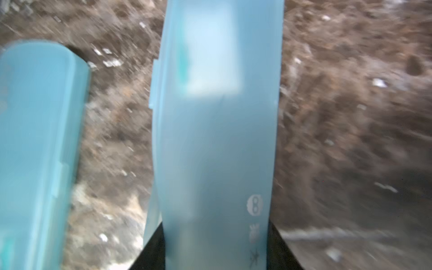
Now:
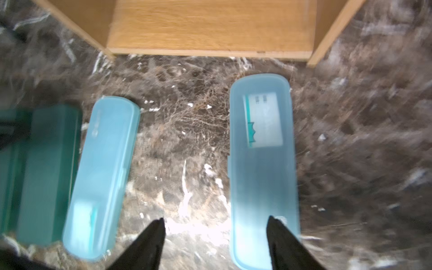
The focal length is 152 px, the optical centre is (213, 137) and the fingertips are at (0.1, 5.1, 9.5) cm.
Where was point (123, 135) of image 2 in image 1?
[57, 104]
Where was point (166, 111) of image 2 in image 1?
[134, 65]
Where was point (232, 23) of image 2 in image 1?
out of view
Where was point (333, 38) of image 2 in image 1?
out of view
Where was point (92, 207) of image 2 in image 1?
[4, 239]
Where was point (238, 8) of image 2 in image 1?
out of view
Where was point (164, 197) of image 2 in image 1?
[140, 202]
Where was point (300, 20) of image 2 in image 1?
out of view
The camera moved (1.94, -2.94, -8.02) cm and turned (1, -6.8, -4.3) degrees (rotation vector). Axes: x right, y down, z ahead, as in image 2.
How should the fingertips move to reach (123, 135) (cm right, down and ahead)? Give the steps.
Match in image 1: (57, 104)
Lens distortion: small
Without the rotation = (57, 104) rotated by (-1, 6.8, 4.3) degrees = (93, 100)
Parallax in y = 100 − 135 = -35 px
Pixels from centre = 100 − 137 = -37 px
Depth = (focal length × move down − pixels from centre × move ahead) / parallax = (152 × (-2.94) − (-37) × (-8.02)) / (-35) = (-446.88 − 296.74) / (-35) = -743.62 / (-35) = 21.2 cm
Right of the camera = (x − centre x) × depth / focal length = (123 − 213) × 21.2 / 152 = -12.6 cm
Down from the camera = (y − centre y) × depth / focal length = (135 − 137) × 21.2 / 152 = -0.3 cm
From the fingertips = (right, down, depth) − fingertips = (-12.6, -0.3, 21.2) − (0.1, 5.1, 9.5) = (-12.7, -5.4, 11.7) cm
Would the fingertips close on that exact spot? no
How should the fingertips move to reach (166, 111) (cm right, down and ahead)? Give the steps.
Match in image 1: (134, 65)
Lens distortion: small
Without the rotation = (134, 65) rotated by (-1, 6.8, 4.3) degrees = (161, 67)
Parallax in y = 67 − 111 = -44 px
Pixels from centre = 67 − 137 = -70 px
Depth = (focal length × move down − pixels from centre × move ahead) / parallax = (152 × (-2.94) − (-70) × (-8.02)) / (-44) = (-446.88 − 561.4) / (-44) = -1008.28 / (-44) = 22.9 cm
Right of the camera ≈ -7.1 cm
Down from the camera ≈ -3.6 cm
From the fingertips = (right, down, depth) − fingertips = (-7.1, -3.6, 22.9) − (0.1, 5.1, 9.5) = (-7.2, -8.7, 13.4) cm
Would the fingertips close on that exact spot? no
